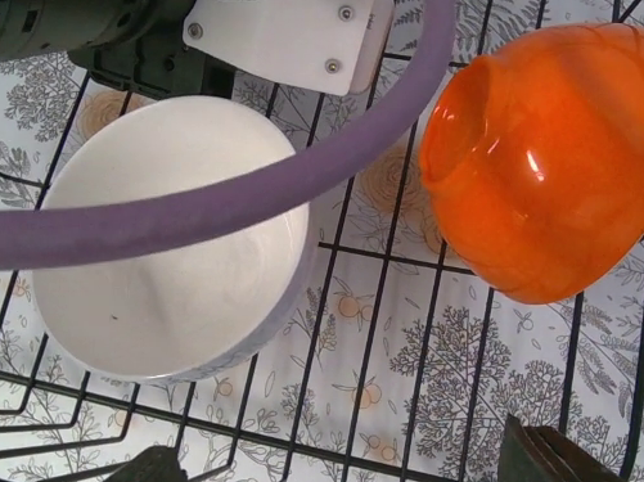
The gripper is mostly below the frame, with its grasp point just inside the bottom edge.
required vertical fingertip shift to the orange bowl at (562, 120), wrist frame (cm; count down as positive) = -4.0
end effector line-up move for the white bowl at (206, 143) (cm; count left and down as positive) = (5.8, -2.3)
lateral move to align with the orange bowl at (562, 120) (cm; count left as positive) = -7.5
forward reach from fingertips to the orange bowl at (562, 120) (cm) = 12.3
forward gap from the fingertips along the approach axis to the white bowl at (206, 143) (cm) = 16.4
